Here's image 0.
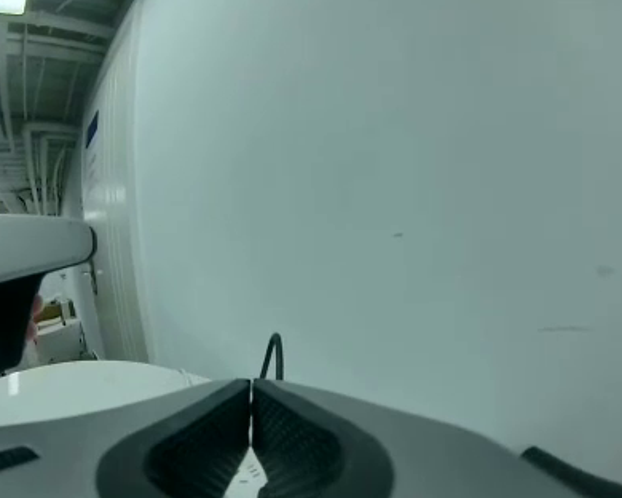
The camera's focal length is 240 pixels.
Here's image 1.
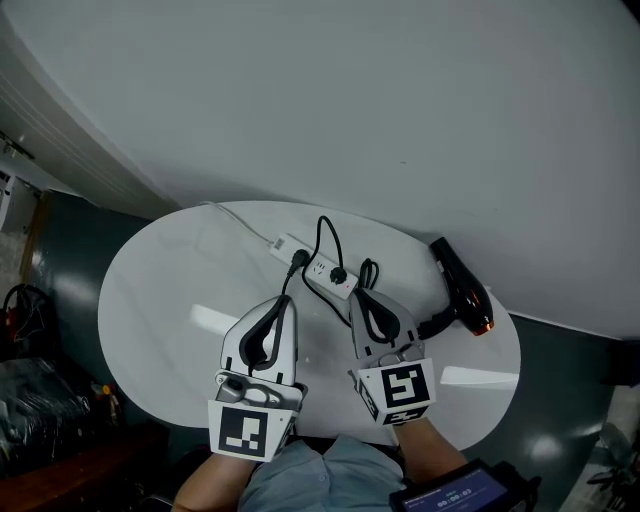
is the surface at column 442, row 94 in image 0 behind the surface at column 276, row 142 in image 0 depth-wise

No

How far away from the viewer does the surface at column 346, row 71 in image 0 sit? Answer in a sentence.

The estimated depth of the surface at column 346, row 71 in image 0 from the camera is 0.223 metres.

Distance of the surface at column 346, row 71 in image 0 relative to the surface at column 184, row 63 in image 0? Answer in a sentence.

The vector from the surface at column 184, row 63 in image 0 to the surface at column 346, row 71 in image 0 has a length of 0.347 metres.

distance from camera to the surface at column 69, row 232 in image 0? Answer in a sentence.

The camera sees the surface at column 69, row 232 in image 0 at a depth of 0.082 metres.

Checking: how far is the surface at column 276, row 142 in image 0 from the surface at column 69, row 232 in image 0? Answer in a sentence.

Taking depth into account, the surface at column 276, row 142 in image 0 and the surface at column 69, row 232 in image 0 are 0.238 metres apart.

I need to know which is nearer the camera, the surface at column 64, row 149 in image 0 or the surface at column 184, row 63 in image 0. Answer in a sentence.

Of the surface at column 64, row 149 in image 0 and the surface at column 184, row 63 in image 0, the shallower in depth is the surface at column 184, row 63 in image 0.

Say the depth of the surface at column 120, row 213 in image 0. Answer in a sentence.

Measured from the camera, the surface at column 120, row 213 in image 0 is 0.535 metres away.

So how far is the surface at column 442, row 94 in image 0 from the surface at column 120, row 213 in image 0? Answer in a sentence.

A straight line from the surface at column 442, row 94 in image 0 to the surface at column 120, row 213 in image 0 would be 0.731 metres long.

